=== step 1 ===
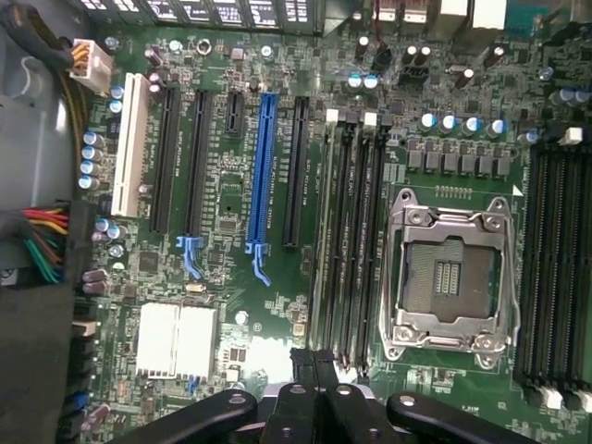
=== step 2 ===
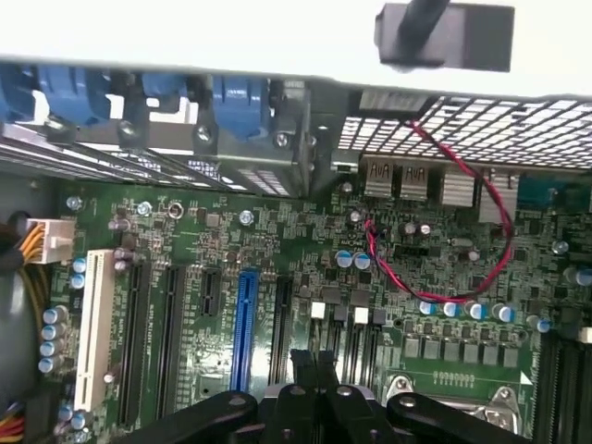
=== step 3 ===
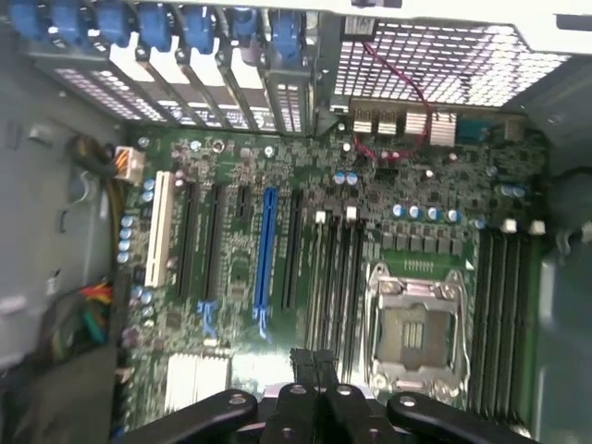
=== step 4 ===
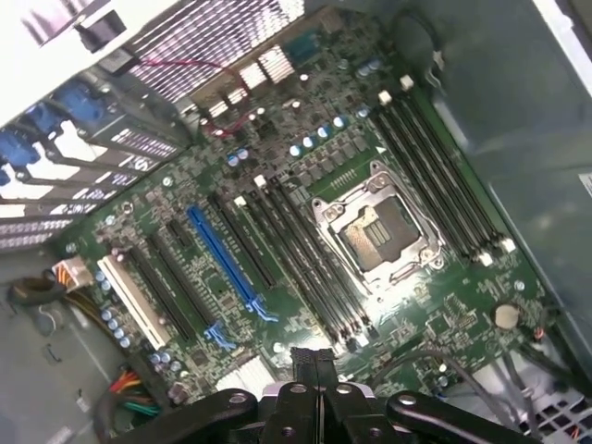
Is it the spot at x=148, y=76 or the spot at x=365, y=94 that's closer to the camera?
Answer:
The spot at x=148, y=76 is closer.
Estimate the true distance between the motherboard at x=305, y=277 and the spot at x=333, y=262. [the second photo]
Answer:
Somewhere around 1.8 centimetres.
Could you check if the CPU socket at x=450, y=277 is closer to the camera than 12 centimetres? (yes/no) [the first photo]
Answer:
no
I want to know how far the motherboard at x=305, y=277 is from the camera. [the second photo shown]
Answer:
20.3 centimetres.
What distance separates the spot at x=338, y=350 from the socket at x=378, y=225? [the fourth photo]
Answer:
Straight line: 10.9 centimetres.
